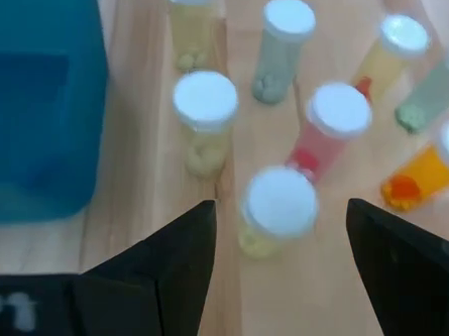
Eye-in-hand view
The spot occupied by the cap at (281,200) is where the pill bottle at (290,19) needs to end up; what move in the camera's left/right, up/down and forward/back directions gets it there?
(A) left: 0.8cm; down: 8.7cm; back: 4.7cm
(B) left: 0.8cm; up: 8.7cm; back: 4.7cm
A

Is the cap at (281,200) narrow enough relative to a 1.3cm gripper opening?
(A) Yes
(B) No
B

